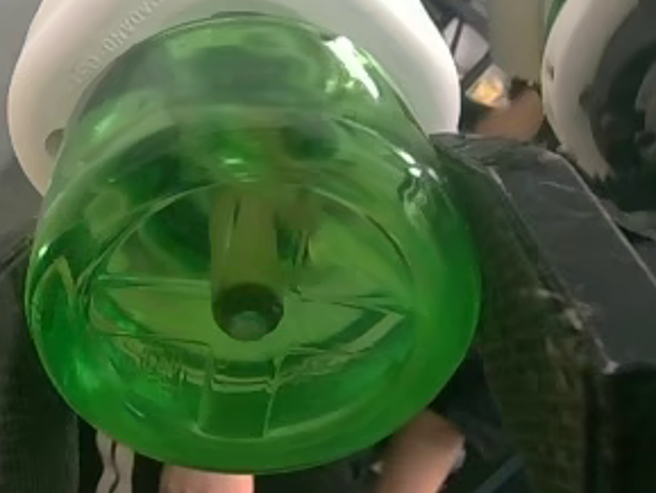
Of the two, pixel 623,121 and pixel 198,262, which one is farther back? Tell me briefly.
Farther: pixel 623,121
What is the distance between pixel 268,323 and pixel 198,262, measured point to point (cm)? Tell me briefly.
roughly 1 centimeter
camera to pixel 316,303 distance pls
Use cm. Tell me briefly.
9 centimeters.
does pixel 575,303 sit closer to the lens than pixel 212,32 does
Write 1 for yes and 0 for no.
1
Depth reading at pixel 268,323 (cm)? Answer in a sentence.
Pixel 268,323 sits about 9 centimeters away.
depth of pixel 548,237
Use cm. Answer in a sentence.
It's roughly 8 centimeters from the lens.
how far is it pixel 548,237 to pixel 623,121
Use cm. Tell me briefly.
roughly 11 centimeters
